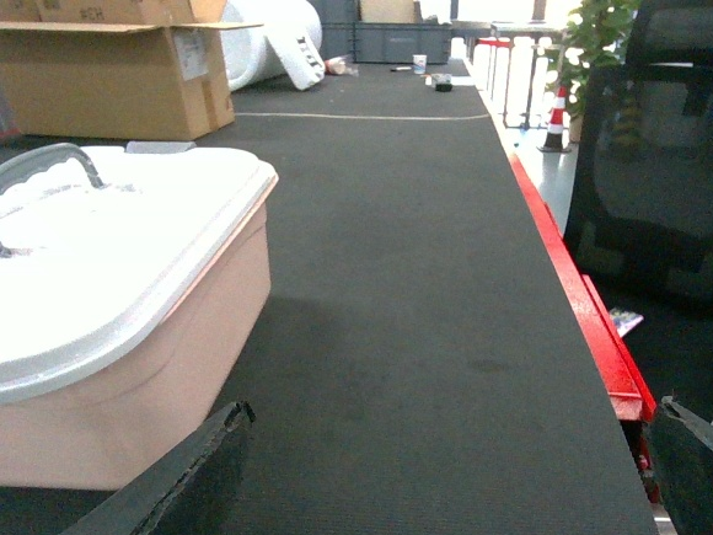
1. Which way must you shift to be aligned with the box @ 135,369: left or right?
left
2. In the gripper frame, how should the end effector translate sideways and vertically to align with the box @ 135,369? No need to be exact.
16cm to the left, then 10cm down
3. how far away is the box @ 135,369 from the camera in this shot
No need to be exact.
around 27cm
